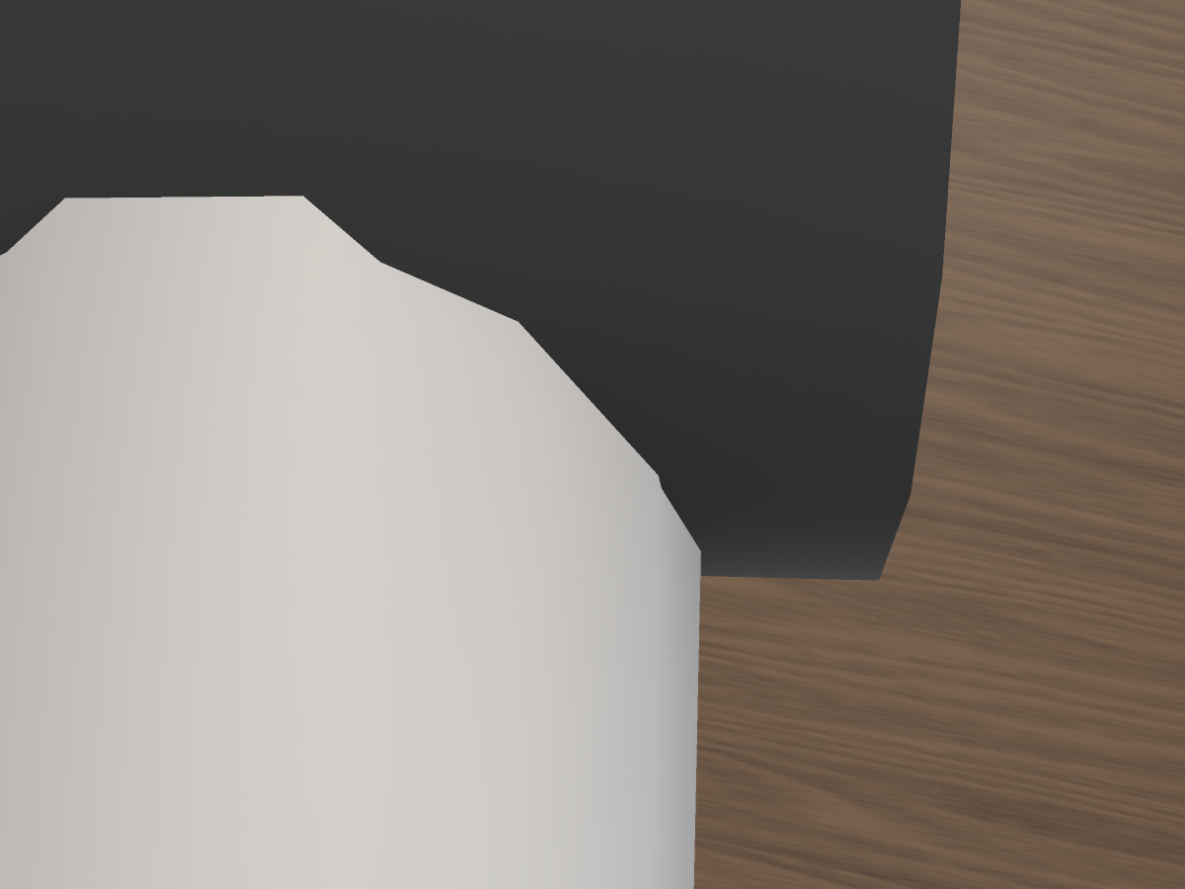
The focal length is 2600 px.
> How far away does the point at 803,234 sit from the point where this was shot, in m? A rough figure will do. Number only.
0.2
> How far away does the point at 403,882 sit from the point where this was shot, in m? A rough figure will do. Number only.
0.2
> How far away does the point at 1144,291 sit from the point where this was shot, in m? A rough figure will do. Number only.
1.4
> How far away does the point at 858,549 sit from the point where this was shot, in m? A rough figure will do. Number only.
0.2
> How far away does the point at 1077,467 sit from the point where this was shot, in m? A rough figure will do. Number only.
1.4
